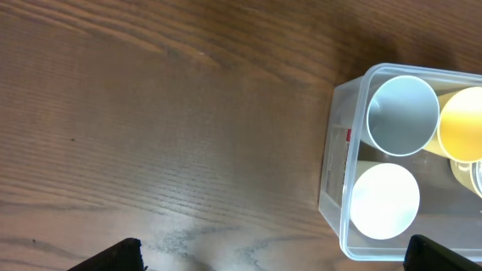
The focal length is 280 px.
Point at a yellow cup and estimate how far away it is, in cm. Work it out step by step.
Location: (471, 130)
Opposite edges: (458, 161), (479, 88)
Size in the image = √((479 − 458)² + (161 − 88)²) = 76 px
Real size ≈ 7.5 cm
Depth = focal length × real size / size in the image = 280 × 7.5 / 76 = 27.6 cm
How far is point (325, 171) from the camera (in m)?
0.33
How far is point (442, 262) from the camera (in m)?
0.07
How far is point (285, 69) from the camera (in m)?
0.32
